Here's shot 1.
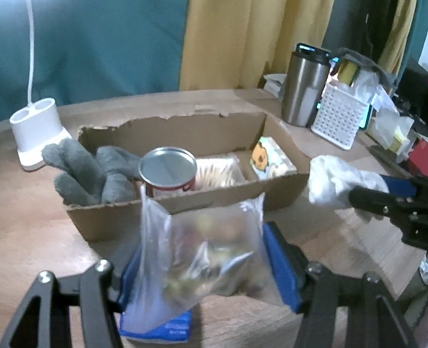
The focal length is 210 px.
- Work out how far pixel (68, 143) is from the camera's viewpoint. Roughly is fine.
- 16 centimeters
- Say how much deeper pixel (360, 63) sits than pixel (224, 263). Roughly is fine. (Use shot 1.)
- 20 centimeters
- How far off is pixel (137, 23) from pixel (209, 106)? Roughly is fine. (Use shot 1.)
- 25 centimeters
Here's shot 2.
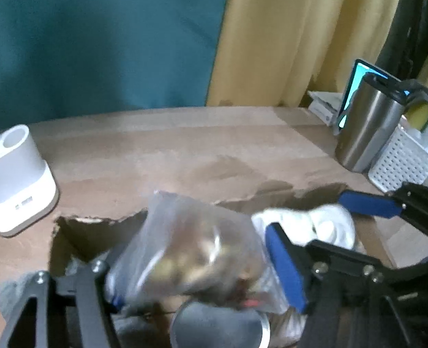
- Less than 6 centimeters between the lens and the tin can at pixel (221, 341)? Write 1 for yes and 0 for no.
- 0
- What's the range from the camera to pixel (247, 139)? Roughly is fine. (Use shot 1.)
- 31 centimeters
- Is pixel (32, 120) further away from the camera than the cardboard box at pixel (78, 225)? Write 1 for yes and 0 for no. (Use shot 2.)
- 1
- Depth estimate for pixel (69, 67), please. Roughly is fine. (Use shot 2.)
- 24 centimeters
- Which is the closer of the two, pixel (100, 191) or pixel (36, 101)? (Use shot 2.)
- pixel (100, 191)
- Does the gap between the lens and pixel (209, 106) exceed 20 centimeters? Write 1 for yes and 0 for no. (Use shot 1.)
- 1
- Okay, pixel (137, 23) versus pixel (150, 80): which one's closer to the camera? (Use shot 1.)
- pixel (137, 23)
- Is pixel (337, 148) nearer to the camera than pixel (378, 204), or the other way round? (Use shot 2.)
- pixel (378, 204)
